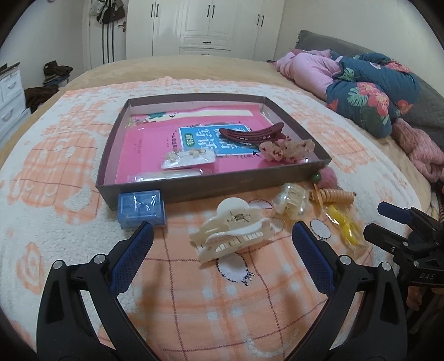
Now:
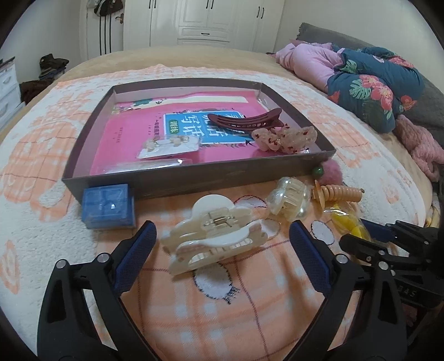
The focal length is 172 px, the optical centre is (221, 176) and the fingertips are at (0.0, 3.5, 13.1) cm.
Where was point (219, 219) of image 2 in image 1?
[238, 215]
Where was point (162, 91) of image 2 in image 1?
[174, 105]
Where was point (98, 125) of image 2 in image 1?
[119, 136]
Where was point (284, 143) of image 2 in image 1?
[286, 154]
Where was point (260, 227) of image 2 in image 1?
[269, 222]
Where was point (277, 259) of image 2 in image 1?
[283, 250]
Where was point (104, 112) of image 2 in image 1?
[123, 124]
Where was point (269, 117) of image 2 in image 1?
[272, 131]
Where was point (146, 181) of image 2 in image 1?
[174, 188]
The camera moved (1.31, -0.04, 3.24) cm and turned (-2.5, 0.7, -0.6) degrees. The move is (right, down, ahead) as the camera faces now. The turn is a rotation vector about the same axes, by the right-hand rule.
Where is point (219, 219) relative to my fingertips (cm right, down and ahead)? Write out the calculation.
In image 1: (238, 215)
Lens distortion: too large to triangulate
Depth by eye ≈ 10.3 cm
Right of the camera = (x - centre x) · depth / focal length = (219 - 221) · 10.3 / 172 = -0.1 cm
Down from the camera = (y - centre y) · depth / focal length = (219 - 176) · 10.3 / 172 = 2.6 cm
From the fingertips = (right, down, depth) - fingertips = (-0.1, 2.6, 10.3) - (0.0, 3.5, 13.1) = (-0.1, -0.9, -2.8) cm
Between the fingers? maybe
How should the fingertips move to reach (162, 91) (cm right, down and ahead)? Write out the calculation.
In image 1: (174, 105)
Lens distortion: too large to triangulate
Depth by eye ≈ 27.5 cm
Right of the camera ≈ -10.9 cm
Down from the camera ≈ -15.7 cm
From the fingertips = (right, down, depth) - fingertips = (-10.9, -15.7, 27.5) - (0.0, 3.5, 13.1) = (-10.9, -19.2, 14.4) cm
Between the fingers? no
